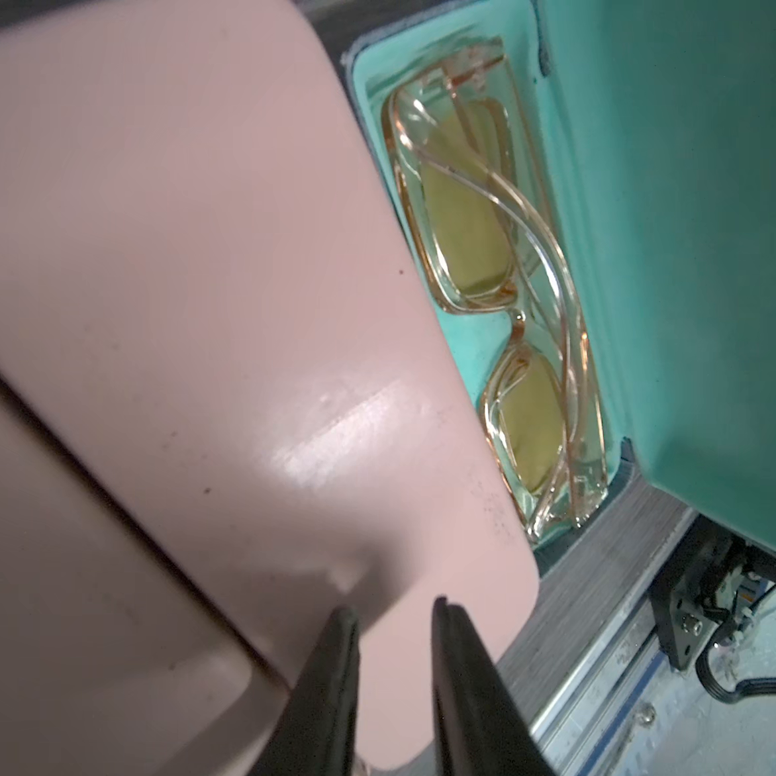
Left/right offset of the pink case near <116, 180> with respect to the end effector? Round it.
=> 4cm to the left
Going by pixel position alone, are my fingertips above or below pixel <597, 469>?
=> below
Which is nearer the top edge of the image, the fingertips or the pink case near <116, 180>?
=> the pink case near <116, 180>
